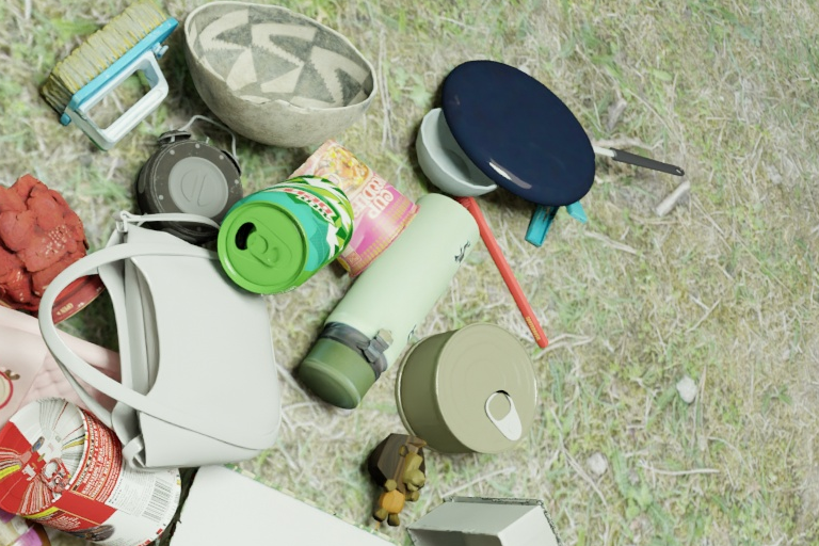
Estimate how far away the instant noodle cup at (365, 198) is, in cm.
92.4
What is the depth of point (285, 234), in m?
0.78
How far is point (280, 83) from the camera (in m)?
0.85
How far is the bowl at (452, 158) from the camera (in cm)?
102.8
